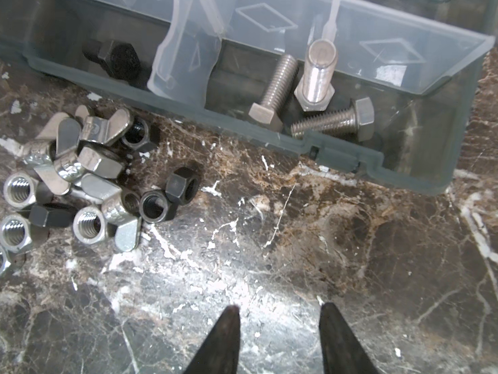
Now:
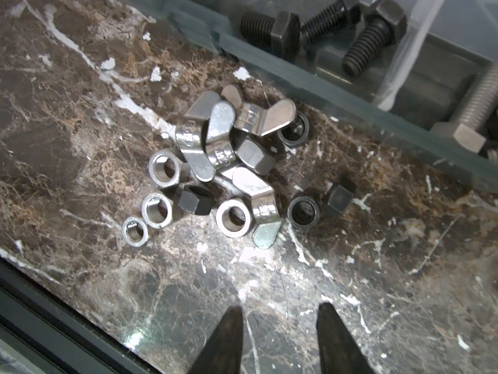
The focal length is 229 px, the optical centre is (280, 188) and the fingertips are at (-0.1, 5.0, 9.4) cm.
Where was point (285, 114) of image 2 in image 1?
[121, 121]
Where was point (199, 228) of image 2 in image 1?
[66, 245]
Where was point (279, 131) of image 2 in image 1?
[122, 137]
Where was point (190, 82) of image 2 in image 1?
[48, 110]
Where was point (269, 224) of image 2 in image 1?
[126, 224]
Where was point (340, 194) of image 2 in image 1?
[174, 181]
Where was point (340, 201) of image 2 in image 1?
[175, 187]
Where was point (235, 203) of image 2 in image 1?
[89, 209]
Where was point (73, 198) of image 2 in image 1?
out of view
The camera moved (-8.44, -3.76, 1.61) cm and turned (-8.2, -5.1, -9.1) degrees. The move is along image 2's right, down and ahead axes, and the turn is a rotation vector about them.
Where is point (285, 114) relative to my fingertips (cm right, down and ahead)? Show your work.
In image 1: (121, 121)
Lens distortion: small
Corrected for the turn = (121, 121) rotated by (8.2, 5.1, 9.1) degrees = (156, 65)
Disparity in x = 156 - 285 = -129 px
Pixels from centre = 156 - 280 = -124 px
Depth = (focal length × move right - pixels from centre × move ahead) / disparity = (229 × (-8.44) - (-124) × 1.61) / (-129) = (-1932.76 - (-199.64)) / (-129) = -1733.12 / (-129) = 13.4 cm
Right of the camera ≈ 0.3 cm
Down from the camera ≈ -4.0 cm
Offset = (right, down, depth) - fingertips = (0.3, -4.0, 13.4) - (-0.1, 5.0, 9.4) = (0.4, -9.0, 4.0) cm
Between the fingers? no
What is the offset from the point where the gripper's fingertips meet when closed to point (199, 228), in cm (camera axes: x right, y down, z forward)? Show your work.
In image 1: (66, 245)
Lens distortion: small
Corrected for the turn = (66, 245) rotated by (8.2, 5.1, 9.1) degrees = (101, 179)
Disparity in x = 101 - 199 = -98 px
Pixels from centre = 101 - 280 = -179 px
Depth = (focal length × move right - pixels from centre × move ahead) / disparity = (229 × (-8.44) - (-179) × 1.61) / (-98) = (-1932.76 - (-288.19)) / (-98) = -1644.57 / (-98) = 16.8 cm
Right of the camera = (x - centre x) × depth / focal length = (199 - 280) × 16.8 / 229 = -5.9 cm
Down from the camera = (y - centre y) × depth / focal length = (228 - 188) × 16.8 / 229 = 2.9 cm
Offset = (right, down, depth) - fingertips = (-5.9, 2.9, 16.8) - (-0.1, 5.0, 9.4) = (-5.8, -2.1, 7.4) cm
Between the fingers? no
